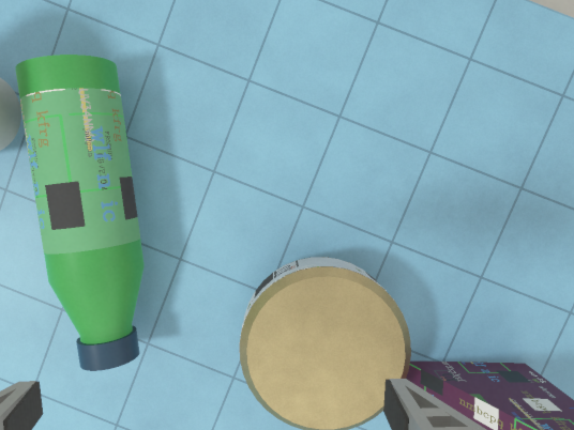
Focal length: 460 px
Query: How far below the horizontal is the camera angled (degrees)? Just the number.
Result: 85
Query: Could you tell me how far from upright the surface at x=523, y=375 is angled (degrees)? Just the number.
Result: 0
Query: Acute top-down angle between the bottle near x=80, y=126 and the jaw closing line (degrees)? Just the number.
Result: 84
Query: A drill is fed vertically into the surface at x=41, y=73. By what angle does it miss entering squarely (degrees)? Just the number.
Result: 7
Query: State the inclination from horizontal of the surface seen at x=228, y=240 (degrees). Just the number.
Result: 0
